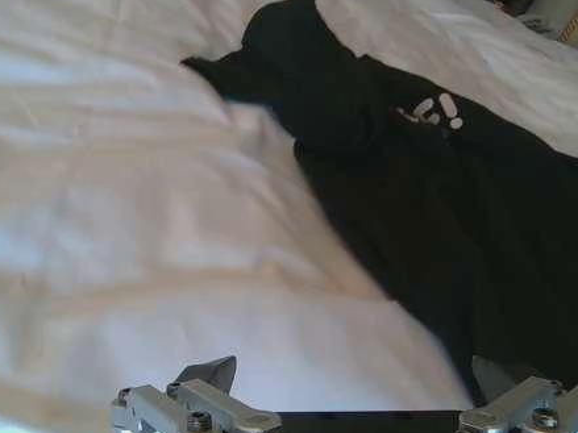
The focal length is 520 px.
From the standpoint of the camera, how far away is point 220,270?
0.929 feet

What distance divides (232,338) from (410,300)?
0.117m

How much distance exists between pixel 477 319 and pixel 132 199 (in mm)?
212

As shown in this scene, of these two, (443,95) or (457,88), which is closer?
(443,95)

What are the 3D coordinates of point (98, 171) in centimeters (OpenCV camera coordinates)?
(-11.3, -2.6, 32.0)

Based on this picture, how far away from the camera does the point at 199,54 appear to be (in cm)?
53.1

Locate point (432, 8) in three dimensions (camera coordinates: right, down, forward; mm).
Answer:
(413, -596, 1489)

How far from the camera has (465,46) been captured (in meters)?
1.233

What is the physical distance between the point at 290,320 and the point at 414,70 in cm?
68.1

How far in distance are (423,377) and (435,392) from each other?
0.034ft

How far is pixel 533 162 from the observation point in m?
0.573

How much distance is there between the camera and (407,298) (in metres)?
0.312

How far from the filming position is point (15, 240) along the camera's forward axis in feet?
0.858

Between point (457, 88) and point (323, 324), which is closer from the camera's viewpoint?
point (323, 324)

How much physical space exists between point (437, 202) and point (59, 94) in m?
0.296

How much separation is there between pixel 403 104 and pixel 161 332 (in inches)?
19.78

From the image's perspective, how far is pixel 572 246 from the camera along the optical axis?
457 mm

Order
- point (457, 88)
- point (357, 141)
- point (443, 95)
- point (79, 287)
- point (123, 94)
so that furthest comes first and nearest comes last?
point (457, 88) > point (443, 95) > point (357, 141) > point (123, 94) > point (79, 287)

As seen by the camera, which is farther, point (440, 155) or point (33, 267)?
point (440, 155)

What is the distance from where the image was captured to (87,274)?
25.9 centimetres

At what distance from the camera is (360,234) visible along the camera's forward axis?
362 millimetres

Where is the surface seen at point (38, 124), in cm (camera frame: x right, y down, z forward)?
(-15.7, -5.8, 34.1)

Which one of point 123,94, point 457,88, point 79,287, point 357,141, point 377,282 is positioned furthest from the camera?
point 457,88
